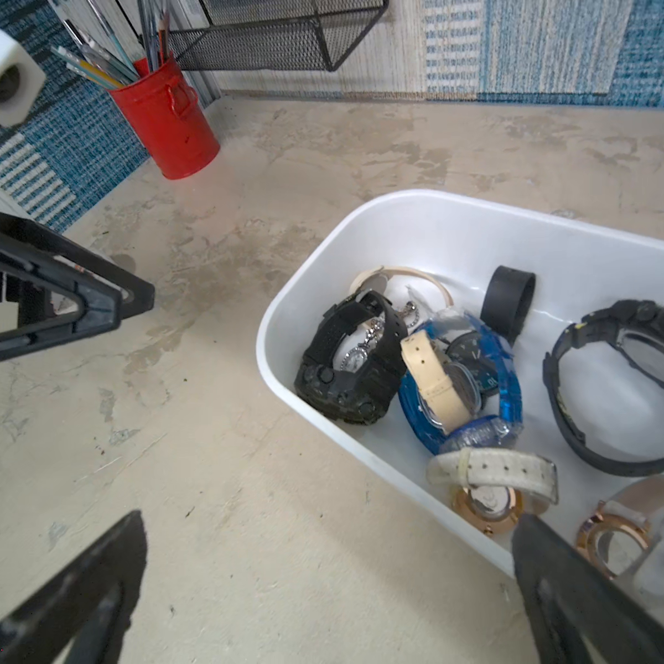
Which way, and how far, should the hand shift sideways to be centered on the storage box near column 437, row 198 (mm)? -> Should be 70 mm right.
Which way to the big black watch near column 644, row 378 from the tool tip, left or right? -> right
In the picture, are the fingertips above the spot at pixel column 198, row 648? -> Yes.
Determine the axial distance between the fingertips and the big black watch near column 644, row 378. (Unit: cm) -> 11.7 cm ahead.
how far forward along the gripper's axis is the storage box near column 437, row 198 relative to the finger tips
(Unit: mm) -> 199 mm or so.
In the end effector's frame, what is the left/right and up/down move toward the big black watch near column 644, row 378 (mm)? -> The gripper should go 178 mm right and 30 mm down.
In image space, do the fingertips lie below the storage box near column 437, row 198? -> Yes.
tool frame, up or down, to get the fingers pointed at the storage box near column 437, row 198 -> In the gripper frame, the vertical direction toward the storage box near column 437, row 198 is up.
